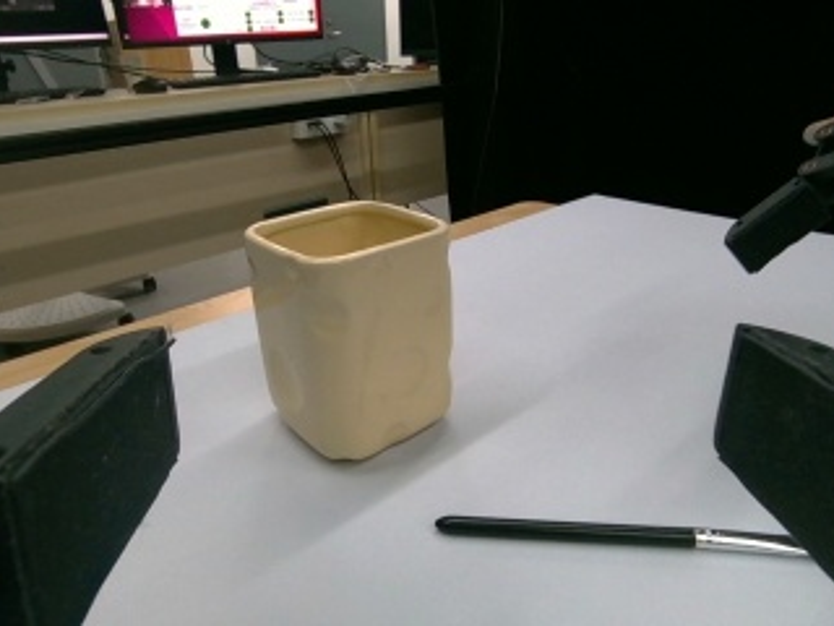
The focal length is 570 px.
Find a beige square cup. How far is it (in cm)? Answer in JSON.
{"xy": [350, 256], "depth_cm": 23.1}
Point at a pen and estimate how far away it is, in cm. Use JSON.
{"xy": [454, 525], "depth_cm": 23.7}
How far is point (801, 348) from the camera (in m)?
0.076
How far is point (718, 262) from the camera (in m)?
0.490
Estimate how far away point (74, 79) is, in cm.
174.2
